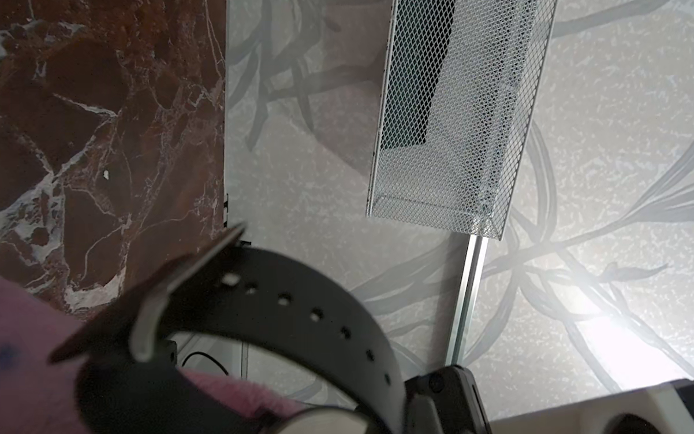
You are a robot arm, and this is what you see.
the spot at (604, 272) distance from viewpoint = 580 mm
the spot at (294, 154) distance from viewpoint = 618 mm
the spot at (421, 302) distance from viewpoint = 656 mm
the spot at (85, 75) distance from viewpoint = 310 mm
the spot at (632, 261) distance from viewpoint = 566 mm
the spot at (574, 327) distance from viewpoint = 620 mm
